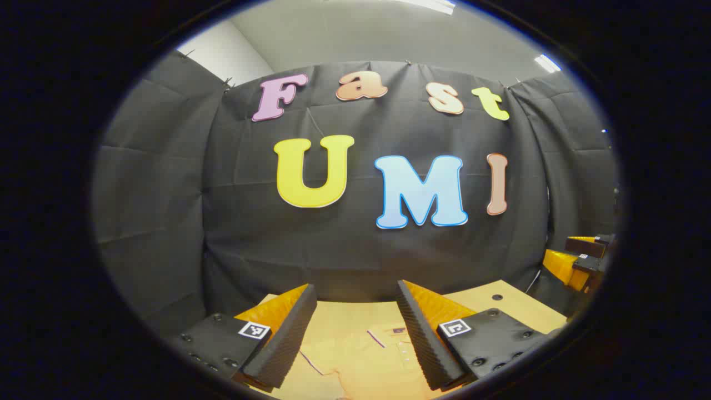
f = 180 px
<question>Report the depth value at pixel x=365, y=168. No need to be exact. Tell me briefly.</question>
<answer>The depth at pixel x=365, y=168 is 0.75 m.</answer>
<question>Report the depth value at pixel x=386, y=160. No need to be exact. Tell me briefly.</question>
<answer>The depth at pixel x=386, y=160 is 0.74 m.</answer>
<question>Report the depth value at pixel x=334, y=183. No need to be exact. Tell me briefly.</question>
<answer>The depth at pixel x=334, y=183 is 0.75 m.</answer>
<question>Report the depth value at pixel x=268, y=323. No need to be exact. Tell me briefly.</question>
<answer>The depth at pixel x=268, y=323 is 0.08 m.</answer>
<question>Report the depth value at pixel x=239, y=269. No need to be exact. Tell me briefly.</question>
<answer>The depth at pixel x=239, y=269 is 0.71 m.</answer>
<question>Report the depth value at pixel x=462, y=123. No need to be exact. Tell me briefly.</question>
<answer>The depth at pixel x=462, y=123 is 0.75 m.</answer>
